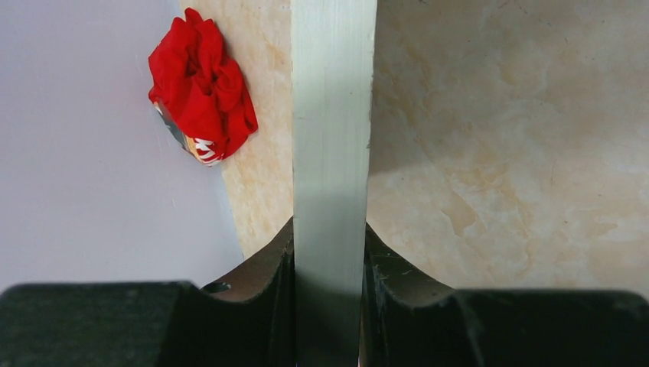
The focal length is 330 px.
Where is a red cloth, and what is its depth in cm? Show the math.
Pixel: (199, 88)
Opposite edges: (172, 117), (232, 58)
Apparent span = sqrt((232 - 172)**2 + (117 - 58)**2) = 84 px
Physical span ~ 13.1 cm
Distance from the camera = focal length * physical span / apparent span = 330 * 13.1 / 84 = 51.5 cm
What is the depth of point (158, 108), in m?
0.603
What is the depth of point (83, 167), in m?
0.533
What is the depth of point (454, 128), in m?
0.287
